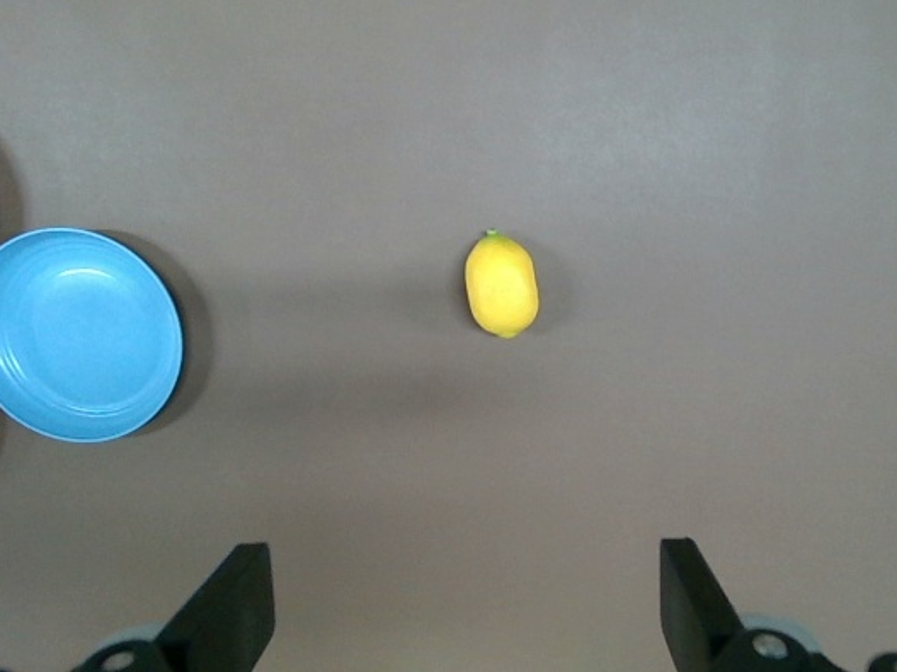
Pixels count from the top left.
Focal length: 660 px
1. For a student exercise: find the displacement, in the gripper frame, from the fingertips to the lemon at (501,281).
0.6 cm right, then 3.9 cm up, then 37.8 cm forward
